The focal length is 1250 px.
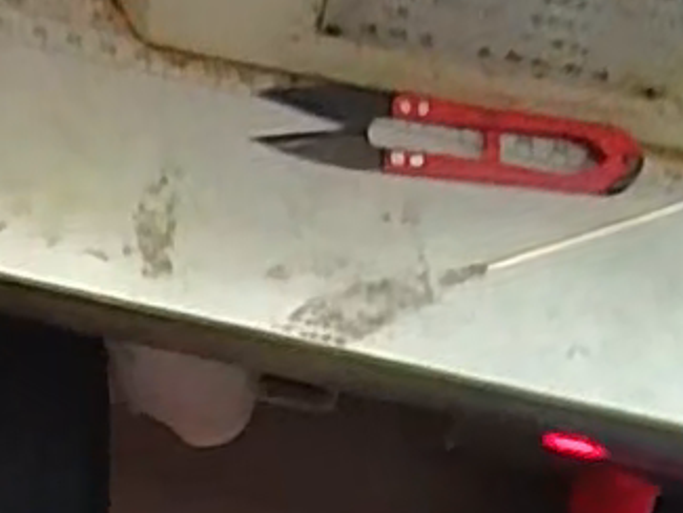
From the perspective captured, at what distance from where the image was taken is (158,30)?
13.45 inches

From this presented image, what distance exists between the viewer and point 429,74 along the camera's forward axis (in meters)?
0.341

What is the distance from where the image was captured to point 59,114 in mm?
346

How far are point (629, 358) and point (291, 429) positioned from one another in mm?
674

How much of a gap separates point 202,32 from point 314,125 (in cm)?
4.0

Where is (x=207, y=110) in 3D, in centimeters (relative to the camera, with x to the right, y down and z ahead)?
(-3.8, -4.0, 34.9)

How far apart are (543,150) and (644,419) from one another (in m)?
0.079

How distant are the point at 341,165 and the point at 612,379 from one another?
93 millimetres

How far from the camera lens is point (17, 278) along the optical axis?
1.082ft

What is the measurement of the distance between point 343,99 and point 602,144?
71mm

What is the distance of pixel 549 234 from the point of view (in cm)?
34.7

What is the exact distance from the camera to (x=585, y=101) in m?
0.342

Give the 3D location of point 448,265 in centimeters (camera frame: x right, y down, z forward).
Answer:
(2.9, 0.3, 34.3)

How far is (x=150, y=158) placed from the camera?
34.4 cm

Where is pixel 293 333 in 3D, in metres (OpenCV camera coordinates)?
(-0.013, 0.021, 0.332)

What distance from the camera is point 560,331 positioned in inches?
13.25

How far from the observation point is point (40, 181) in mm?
339

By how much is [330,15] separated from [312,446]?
709mm
